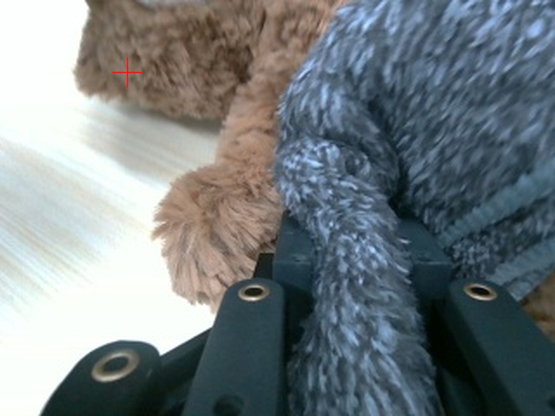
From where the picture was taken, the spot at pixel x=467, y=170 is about 3.3 in away.
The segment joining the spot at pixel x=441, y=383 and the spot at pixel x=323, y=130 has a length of 2.4 in.
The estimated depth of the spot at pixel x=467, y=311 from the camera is 2.5 in.
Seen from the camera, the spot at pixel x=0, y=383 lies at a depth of 7.3 in.
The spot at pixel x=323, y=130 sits 3.7 in from the camera.
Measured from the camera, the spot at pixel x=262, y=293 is 2.9 in away.
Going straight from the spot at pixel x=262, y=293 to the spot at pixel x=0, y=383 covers 7.1 in.
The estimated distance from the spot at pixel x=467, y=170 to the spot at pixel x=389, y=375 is 2.0 in.
